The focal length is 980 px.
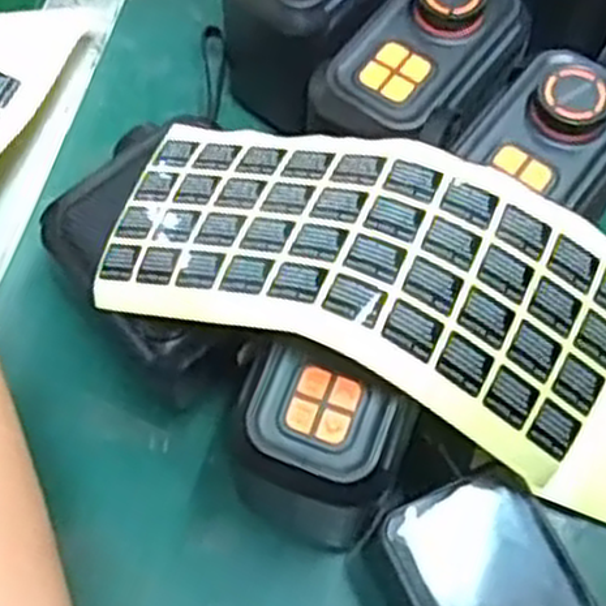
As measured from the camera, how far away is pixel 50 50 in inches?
16.91

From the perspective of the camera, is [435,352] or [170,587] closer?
[435,352]

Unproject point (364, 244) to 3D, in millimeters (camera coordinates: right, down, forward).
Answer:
(20, -19, 321)

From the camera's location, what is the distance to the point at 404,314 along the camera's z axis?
0.31 m

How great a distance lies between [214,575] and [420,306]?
0.14 metres

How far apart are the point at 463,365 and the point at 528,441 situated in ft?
0.11

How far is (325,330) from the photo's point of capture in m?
0.30

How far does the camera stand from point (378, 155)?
34.4cm

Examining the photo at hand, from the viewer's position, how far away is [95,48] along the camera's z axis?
0.47 m

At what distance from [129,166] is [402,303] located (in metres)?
0.14

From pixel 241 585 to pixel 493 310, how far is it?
0.15 meters

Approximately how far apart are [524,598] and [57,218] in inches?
8.50

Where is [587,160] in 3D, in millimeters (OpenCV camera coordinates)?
(100, -50, 353)

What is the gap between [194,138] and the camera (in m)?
0.38

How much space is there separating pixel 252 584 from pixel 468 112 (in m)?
0.19

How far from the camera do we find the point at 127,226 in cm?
37.0

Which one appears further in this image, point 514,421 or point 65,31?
point 65,31

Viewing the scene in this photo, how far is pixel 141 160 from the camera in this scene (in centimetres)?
38.9

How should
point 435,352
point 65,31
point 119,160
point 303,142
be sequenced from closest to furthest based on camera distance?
point 435,352 → point 303,142 → point 119,160 → point 65,31

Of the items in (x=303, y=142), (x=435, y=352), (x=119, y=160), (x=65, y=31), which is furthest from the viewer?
(x=65, y=31)

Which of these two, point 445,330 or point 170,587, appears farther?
point 170,587

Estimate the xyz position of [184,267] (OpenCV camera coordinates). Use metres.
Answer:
(-0.042, -0.012, 0.343)

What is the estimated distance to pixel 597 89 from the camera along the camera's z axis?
0.35 m
